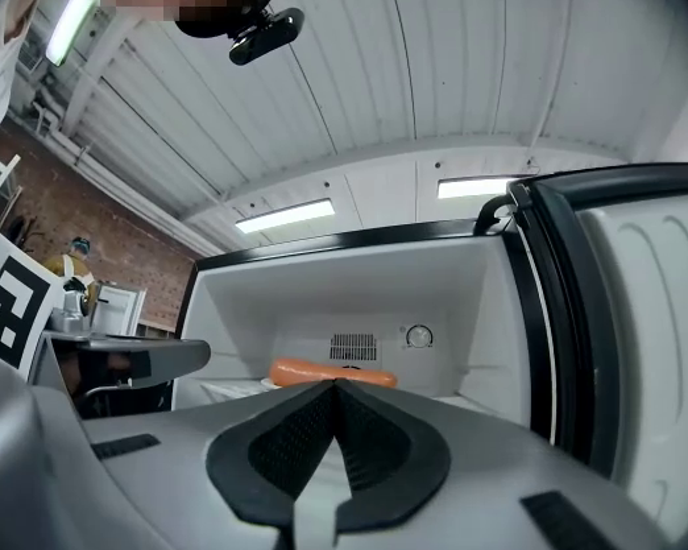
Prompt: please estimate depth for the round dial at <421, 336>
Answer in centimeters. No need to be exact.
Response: 32

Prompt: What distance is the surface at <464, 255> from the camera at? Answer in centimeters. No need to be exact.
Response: 18

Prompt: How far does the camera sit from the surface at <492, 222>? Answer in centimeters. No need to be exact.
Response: 16

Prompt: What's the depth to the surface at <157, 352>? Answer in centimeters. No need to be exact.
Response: 10

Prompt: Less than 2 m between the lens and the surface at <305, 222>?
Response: no

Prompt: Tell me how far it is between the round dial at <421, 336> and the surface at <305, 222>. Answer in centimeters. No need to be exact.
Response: 264

